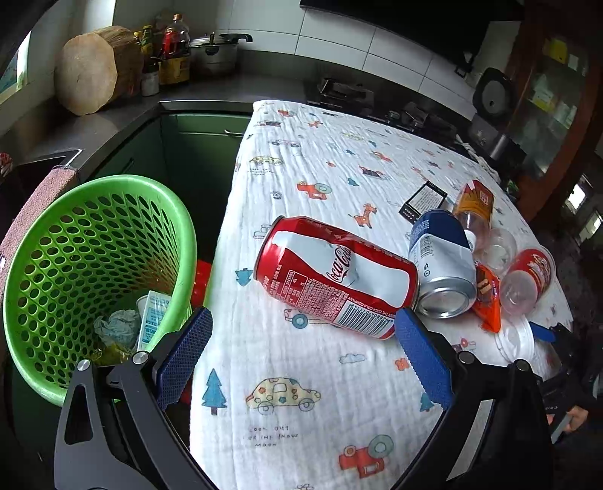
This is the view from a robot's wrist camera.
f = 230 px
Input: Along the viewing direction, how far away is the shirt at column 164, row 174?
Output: not in this picture
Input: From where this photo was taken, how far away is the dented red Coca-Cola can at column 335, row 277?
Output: 14.2cm
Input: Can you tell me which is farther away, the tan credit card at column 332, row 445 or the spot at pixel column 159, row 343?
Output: not visible
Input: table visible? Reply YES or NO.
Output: YES
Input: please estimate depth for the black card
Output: 30.4cm
